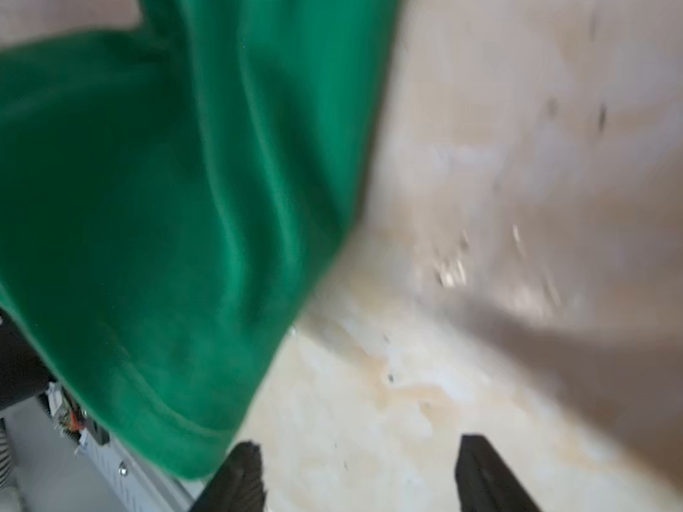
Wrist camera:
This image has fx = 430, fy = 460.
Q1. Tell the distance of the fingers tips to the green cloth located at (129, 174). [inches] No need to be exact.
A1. 4

